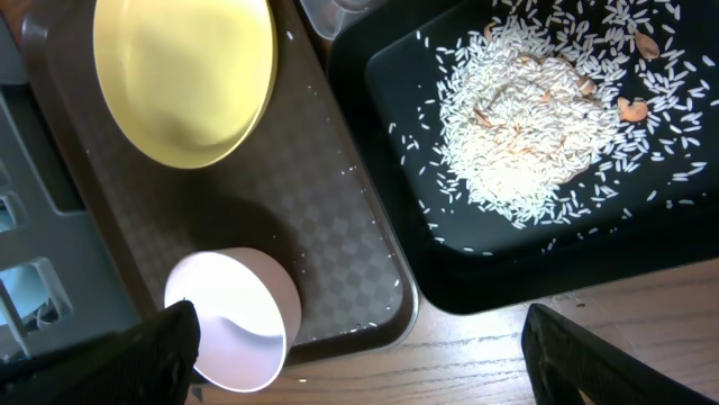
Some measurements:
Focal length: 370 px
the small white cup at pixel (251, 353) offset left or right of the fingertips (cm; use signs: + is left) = 9
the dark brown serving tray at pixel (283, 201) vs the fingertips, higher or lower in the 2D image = higher
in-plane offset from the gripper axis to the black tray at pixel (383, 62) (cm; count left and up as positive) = -2, 5
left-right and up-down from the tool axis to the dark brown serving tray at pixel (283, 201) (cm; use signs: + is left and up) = 6, -5
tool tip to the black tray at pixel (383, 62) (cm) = 20
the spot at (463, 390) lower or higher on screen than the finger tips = lower
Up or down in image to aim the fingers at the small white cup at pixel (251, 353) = down
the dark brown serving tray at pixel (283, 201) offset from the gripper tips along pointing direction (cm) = 20
